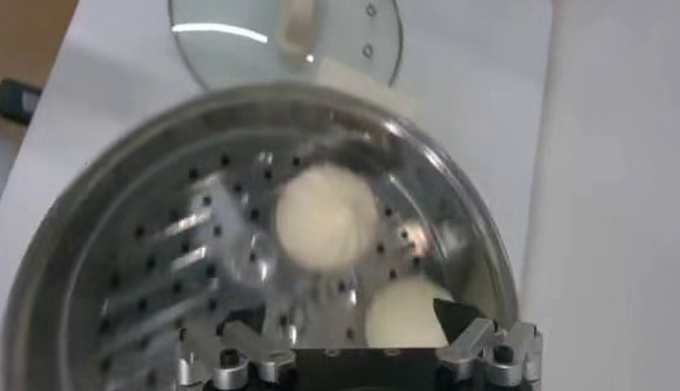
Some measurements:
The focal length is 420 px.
How far away does the spot at pixel 283,327 sit from the point where this was shot? I need it in centimeters. Roughly is fine. Answer: 30
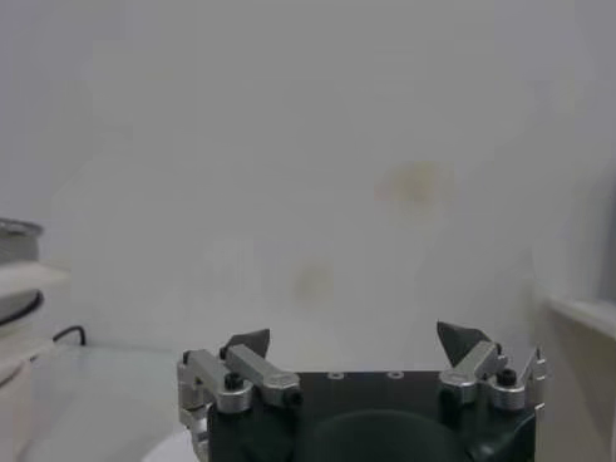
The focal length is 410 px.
How far away does the spot at pixel 479,91 sit from the point where this was shot? I need it in centimeters. Roughly is fine. Answer: 67
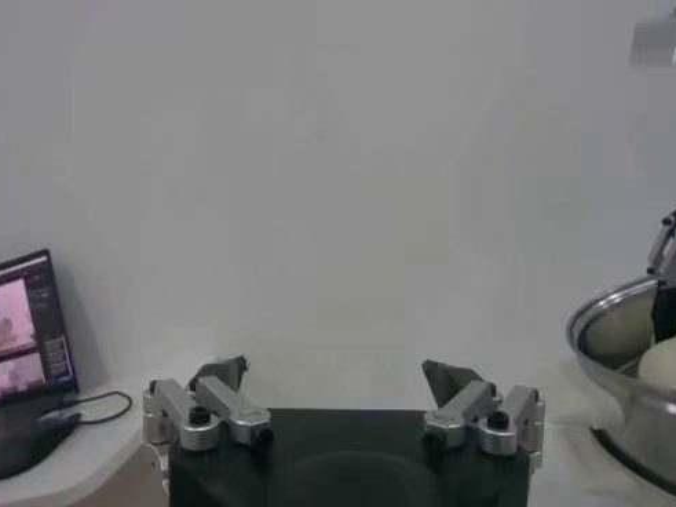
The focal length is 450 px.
How far away does the spot at pixel 448,139 sit from the point where this was shot? I need it in centimeters. Roughly is fine. Answer: 66
